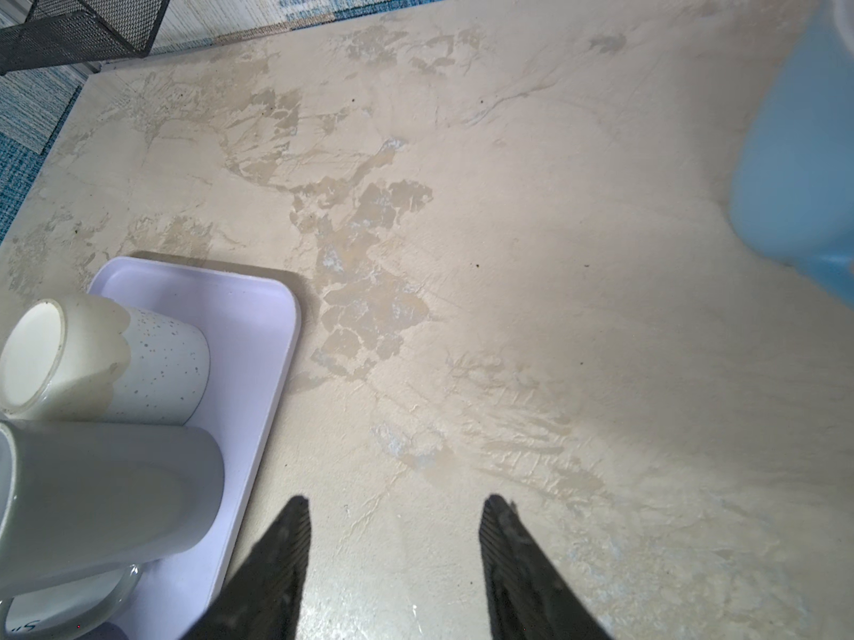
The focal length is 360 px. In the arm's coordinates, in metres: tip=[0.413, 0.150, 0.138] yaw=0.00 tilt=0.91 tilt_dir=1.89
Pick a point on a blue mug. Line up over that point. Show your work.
Blue mug: pixel (821, 155)
Going straight down, the gripper lands at: (472, 494)
Offset right in the image ≈ 0.140 m
Offset up in the image ≈ 0.103 m
Image right, in the arm's axes = (cos(yaw), sin(yaw)) = (cos(0.00), sin(0.00)) = (1.000, 0.000)
Image up, in the arm's axes = (-sin(yaw), cos(yaw)) = (0.000, 1.000)
Move = offset right × image right + offset up × image up = 0.140 × (1.000, 0.000) + 0.103 × (0.000, 1.000) = (0.140, 0.103) m
Goal = tip + move = (0.413, 0.150) + (0.140, 0.103) = (0.553, 0.253) m
Distance to move = √(0.140² + 0.103²) = 0.174 m
Already lined up (within 0.02 m)? 0.174 ≥ 0.02, so no
